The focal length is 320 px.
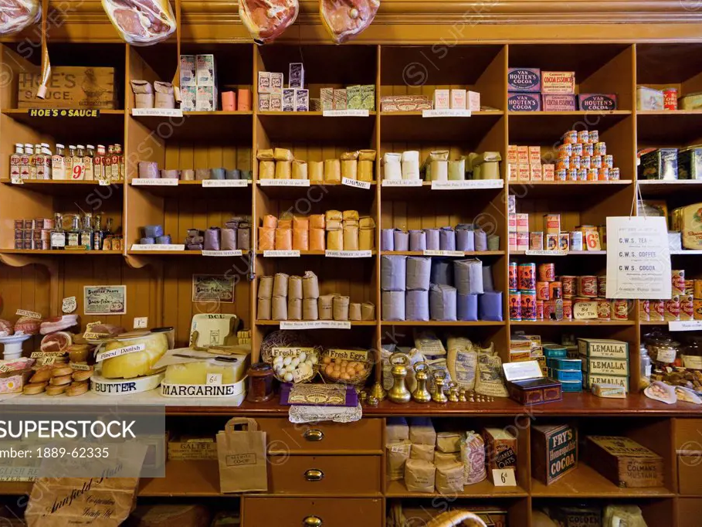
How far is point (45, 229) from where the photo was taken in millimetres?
1757

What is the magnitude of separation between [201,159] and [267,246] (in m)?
0.91

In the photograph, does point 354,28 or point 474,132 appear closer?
point 354,28

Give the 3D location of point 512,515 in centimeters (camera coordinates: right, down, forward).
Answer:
(83, 131, 172)

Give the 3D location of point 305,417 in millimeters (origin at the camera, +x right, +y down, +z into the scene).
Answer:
(-220, 724, 1495)

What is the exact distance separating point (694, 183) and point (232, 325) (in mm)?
2806

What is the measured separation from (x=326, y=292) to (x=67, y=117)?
182 centimetres

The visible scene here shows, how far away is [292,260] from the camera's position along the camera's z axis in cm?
219

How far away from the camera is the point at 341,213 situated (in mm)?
1867

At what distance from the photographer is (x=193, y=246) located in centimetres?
179

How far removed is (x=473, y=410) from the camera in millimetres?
1621

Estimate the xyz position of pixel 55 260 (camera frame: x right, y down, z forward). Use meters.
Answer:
(-1.97, -0.02, 2.02)

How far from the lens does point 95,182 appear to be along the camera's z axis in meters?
1.73

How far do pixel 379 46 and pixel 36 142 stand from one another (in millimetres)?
2199

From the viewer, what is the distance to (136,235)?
1.81 m

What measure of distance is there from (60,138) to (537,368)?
10.9 ft

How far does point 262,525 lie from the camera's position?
149cm

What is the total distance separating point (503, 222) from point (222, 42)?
187cm

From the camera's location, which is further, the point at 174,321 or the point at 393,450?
the point at 174,321

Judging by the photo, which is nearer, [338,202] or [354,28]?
[354,28]

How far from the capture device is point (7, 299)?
203 centimetres
